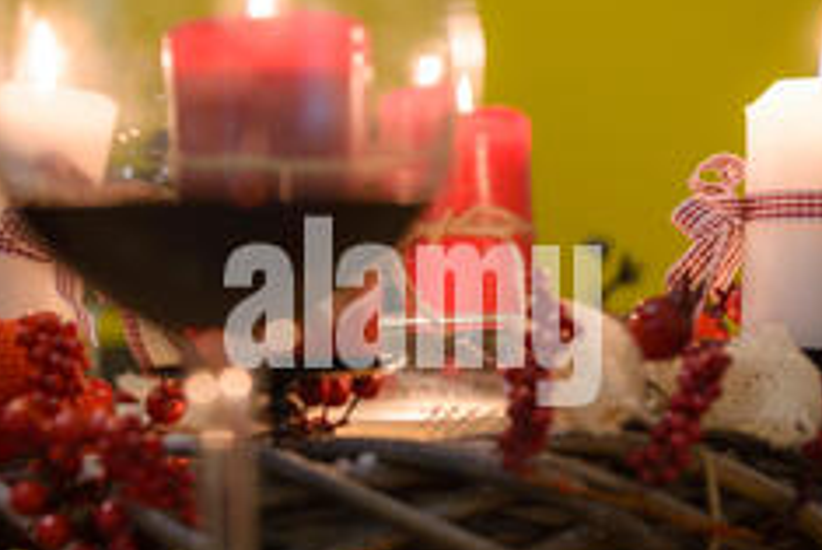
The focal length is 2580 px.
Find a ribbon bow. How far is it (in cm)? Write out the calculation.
Location: (711, 225)
Endpoints: (704, 292), (722, 152)
Size in pixels = √((722 - 704)² + (292 - 152)²) = 141 px
Physical size ≈ 4.2 cm
Depth = focal length × physical size / size in pixels = 2580 × 4.2 / 141 = 76.9 cm
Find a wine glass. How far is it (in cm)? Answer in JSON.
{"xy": [201, 138], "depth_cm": 47.5}
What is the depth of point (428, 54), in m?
0.48
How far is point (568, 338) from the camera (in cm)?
60.2
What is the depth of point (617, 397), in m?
0.59
